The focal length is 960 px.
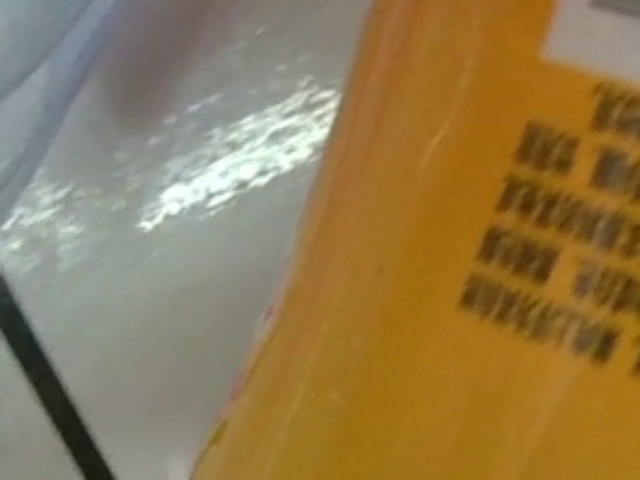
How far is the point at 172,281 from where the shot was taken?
111mm

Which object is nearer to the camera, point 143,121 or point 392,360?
point 392,360

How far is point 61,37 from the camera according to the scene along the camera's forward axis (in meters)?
0.108

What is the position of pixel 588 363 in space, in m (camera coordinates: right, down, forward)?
(0.014, 0.006, 0.047)

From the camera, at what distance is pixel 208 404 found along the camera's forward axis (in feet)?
0.374

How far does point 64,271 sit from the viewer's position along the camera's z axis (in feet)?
0.370

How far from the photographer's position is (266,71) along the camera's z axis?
4.16 inches

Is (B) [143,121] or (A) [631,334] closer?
(A) [631,334]

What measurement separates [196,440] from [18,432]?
22 millimetres

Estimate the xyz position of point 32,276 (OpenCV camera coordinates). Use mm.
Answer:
(-32, 4, 114)

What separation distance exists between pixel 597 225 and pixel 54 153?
0.250 feet

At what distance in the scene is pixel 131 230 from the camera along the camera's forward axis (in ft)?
0.364

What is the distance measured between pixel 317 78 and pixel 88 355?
4.2 cm

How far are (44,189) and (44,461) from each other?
0.033 m

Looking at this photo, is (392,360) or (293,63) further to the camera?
(293,63)

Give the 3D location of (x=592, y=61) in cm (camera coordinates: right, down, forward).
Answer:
(1.4, -0.9, 4.8)

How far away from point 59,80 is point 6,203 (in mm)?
15

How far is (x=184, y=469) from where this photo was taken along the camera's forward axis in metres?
0.116

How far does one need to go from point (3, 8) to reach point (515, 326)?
7.8cm

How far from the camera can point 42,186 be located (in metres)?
0.111

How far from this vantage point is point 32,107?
11.0cm
